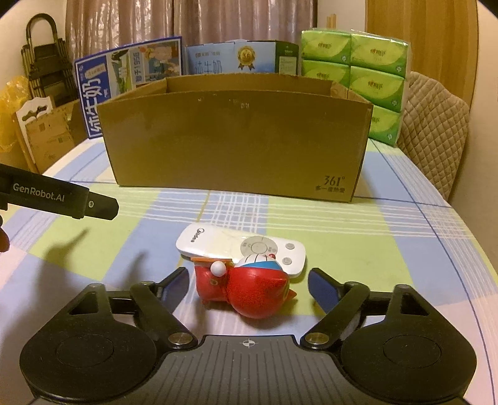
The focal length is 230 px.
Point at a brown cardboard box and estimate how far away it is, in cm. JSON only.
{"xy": [275, 134], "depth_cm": 23.3}
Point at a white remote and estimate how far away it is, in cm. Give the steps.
Location: (199, 239)
Opposite edges: (179, 236), (305, 261)
Size in pixels = sqrt((305 - 179)**2 + (261 - 236)**2) = 128 px
Actual size ~ 11.6 cm
Distance from the camera = focal length * actual size / size in pixels = 230 * 11.6 / 128 = 20.8 cm
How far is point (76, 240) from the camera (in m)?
0.219
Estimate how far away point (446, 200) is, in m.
0.636
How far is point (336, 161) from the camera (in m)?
0.243
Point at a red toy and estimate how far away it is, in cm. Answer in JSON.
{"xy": [255, 286], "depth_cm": 11.8}
